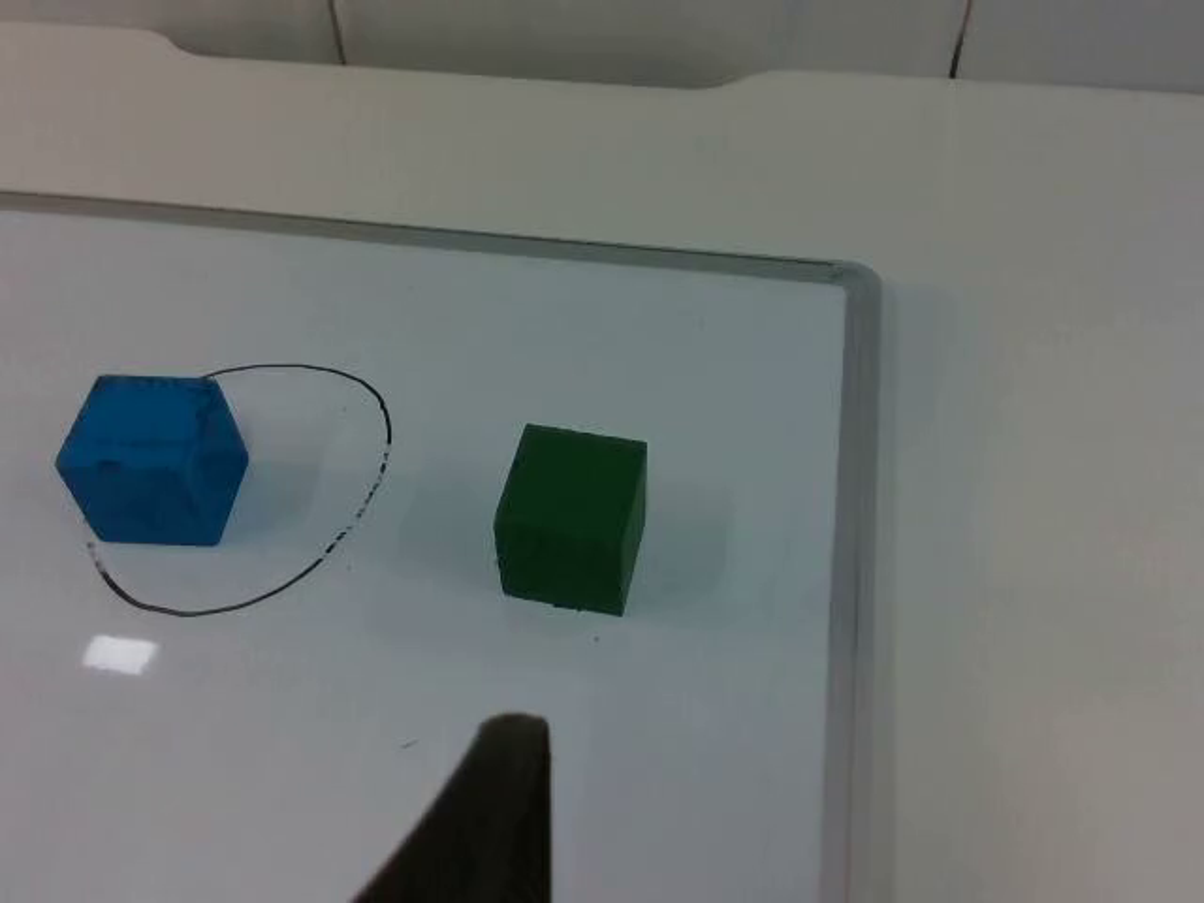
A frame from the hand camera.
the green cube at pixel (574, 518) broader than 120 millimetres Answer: no
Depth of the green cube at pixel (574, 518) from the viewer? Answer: 405 millimetres
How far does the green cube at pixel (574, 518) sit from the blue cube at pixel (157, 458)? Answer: 159 millimetres
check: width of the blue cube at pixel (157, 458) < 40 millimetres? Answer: no
